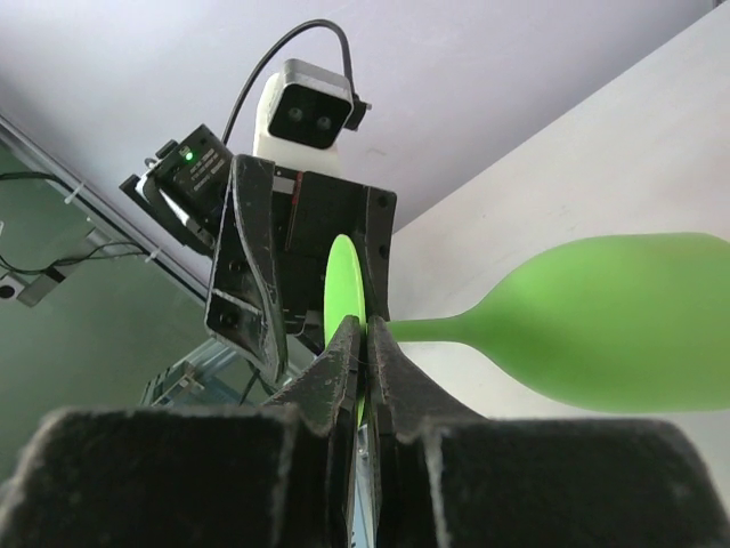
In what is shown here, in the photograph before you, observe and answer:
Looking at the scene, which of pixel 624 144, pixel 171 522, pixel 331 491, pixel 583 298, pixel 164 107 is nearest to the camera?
pixel 171 522

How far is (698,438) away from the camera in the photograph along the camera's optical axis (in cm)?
32.3

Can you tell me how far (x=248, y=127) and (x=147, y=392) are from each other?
1.965 feet

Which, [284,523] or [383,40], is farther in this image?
[383,40]

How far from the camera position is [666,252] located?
17.4cm

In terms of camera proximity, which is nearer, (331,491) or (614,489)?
(614,489)

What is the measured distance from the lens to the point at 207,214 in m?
0.314

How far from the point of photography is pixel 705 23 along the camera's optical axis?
0.669 metres

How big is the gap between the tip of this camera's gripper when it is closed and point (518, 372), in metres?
0.074

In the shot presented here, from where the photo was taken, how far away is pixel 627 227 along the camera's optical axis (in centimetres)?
49.2

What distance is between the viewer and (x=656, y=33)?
743 mm

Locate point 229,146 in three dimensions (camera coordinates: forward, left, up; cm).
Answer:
(72.9, 22.8, 20.8)

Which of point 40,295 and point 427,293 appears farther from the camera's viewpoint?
point 40,295

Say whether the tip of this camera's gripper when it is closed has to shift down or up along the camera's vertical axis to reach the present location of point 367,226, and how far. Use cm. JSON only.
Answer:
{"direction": "up", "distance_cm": 4.5}

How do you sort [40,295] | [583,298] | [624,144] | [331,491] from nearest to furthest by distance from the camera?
[331,491] < [583,298] < [624,144] < [40,295]

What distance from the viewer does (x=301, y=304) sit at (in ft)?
0.904

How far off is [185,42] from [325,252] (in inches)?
21.34

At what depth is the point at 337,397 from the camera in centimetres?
8.2

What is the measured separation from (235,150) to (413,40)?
0.333 meters

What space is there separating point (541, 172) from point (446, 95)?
0.213 m

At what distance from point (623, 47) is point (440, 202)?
15.88 inches

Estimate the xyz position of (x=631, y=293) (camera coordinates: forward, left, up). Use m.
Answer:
(0.164, -0.098, -0.007)

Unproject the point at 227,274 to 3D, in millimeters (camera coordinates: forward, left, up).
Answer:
(248, 79, 0)

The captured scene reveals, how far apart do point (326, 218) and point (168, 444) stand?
0.247 metres

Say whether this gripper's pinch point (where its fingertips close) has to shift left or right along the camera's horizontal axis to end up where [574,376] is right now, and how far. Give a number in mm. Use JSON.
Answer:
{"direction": "right", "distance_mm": 80}

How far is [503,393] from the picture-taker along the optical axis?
0.444 metres

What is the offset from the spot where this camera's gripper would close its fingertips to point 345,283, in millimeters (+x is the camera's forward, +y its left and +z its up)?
(21, 7, 13)
